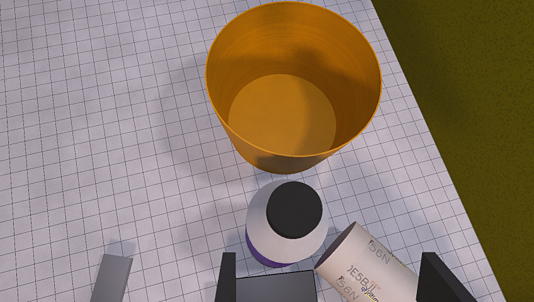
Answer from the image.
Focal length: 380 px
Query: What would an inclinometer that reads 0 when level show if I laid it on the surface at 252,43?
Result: 81 deg
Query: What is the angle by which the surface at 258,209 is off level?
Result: 61 deg
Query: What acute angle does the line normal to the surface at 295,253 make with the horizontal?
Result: 29 deg
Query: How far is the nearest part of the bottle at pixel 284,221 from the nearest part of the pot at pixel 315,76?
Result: 1.4 cm
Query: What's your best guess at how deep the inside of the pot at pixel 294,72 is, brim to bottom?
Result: 8.3 cm
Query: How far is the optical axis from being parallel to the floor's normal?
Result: 20 deg
